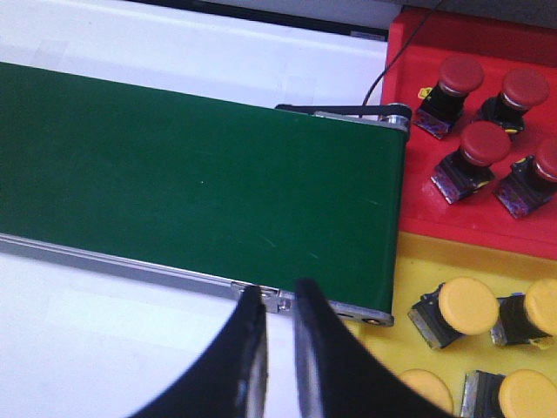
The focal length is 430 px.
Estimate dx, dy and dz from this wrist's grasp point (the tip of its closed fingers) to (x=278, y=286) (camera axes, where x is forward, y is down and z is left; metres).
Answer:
(0.179, 0.029, 0.001)

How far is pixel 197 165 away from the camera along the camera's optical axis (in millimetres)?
336

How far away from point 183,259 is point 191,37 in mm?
289

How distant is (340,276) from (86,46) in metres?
0.382

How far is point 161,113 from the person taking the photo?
35.6cm

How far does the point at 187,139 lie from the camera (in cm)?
34.6

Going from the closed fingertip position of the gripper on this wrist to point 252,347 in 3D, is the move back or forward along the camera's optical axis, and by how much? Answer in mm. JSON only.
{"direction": "back", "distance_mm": 35}

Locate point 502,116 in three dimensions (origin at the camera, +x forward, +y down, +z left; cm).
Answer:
(37.8, -7.2, -19.8)

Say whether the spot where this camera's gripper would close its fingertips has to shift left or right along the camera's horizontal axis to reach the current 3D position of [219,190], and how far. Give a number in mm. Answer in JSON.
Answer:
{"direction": "left", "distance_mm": 46}

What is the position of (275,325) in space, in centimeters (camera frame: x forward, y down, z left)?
(35.4, 10.4, 0.0)

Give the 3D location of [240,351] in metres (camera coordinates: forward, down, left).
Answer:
(0.079, 0.028, 0.006)

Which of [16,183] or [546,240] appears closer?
[16,183]

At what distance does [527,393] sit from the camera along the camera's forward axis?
0.862 ft

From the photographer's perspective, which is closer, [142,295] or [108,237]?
[108,237]

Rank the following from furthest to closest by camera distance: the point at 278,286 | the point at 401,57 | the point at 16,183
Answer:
the point at 401,57 → the point at 16,183 → the point at 278,286

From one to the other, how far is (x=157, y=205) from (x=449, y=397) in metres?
0.233

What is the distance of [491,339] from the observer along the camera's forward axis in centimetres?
34.6

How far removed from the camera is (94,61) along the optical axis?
0.470 m

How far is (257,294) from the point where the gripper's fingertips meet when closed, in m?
0.016

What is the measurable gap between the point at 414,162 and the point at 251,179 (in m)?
0.174

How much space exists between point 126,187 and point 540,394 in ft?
1.015

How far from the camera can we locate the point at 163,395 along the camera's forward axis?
67 mm

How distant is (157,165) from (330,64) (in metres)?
0.233

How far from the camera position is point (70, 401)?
0.330m

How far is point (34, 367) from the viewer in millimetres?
340

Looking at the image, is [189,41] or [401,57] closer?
[401,57]

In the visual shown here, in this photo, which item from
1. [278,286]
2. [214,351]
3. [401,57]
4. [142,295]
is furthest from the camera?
[401,57]
